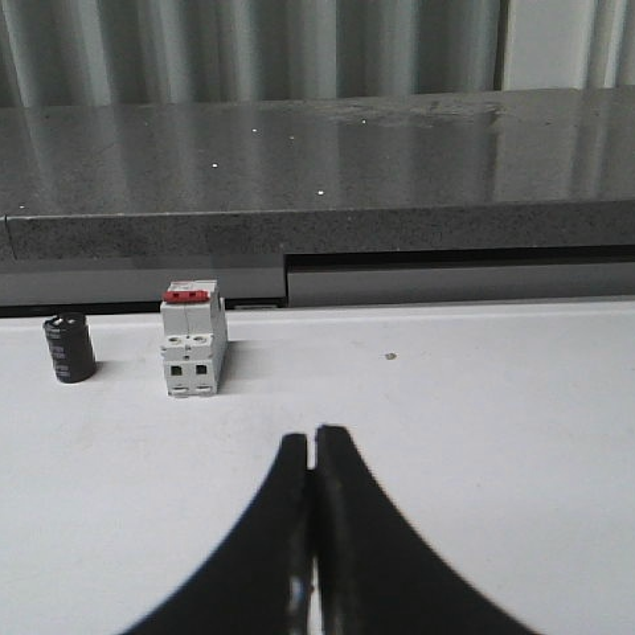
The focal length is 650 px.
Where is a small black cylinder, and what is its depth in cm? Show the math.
Pixel: (66, 331)
Opposite edges: (62, 313), (77, 382)
Size in pixels = sqrt((77 - 62)^2 + (382 - 313)^2) = 71 px
Actual size ≈ 5.3 cm
Distance from the camera = focal length * actual size / size in pixels = 650 * 5.3 / 71 = 48.5 cm
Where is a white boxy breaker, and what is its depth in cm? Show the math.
Pixel: (192, 307)
Opposite edges: (192, 282), (195, 393)
Size in pixels = sqrt((195 - 192)^2 + (393 - 282)^2) = 111 px
Actual size ≈ 8.0 cm
Distance from the camera = focal length * actual size / size in pixels = 650 * 8.0 / 111 = 46.8 cm
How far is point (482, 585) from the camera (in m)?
0.32
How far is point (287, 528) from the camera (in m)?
0.08
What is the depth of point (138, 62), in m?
1.04
